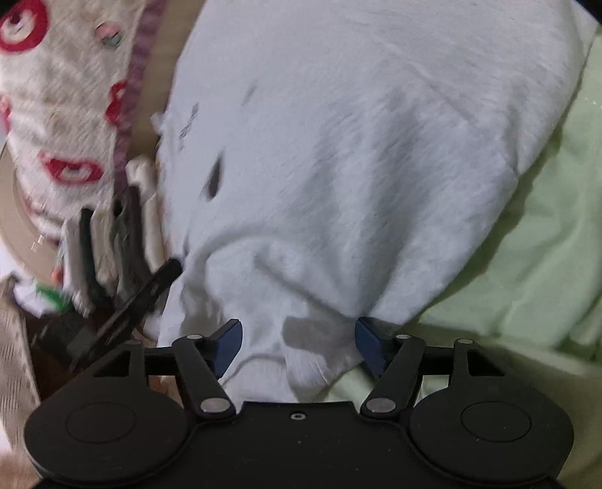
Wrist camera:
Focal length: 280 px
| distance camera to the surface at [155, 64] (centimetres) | 48.8 |
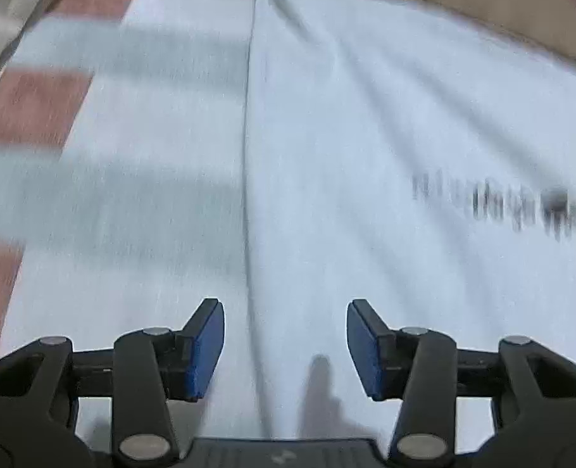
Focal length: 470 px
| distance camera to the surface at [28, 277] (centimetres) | 20.6 |
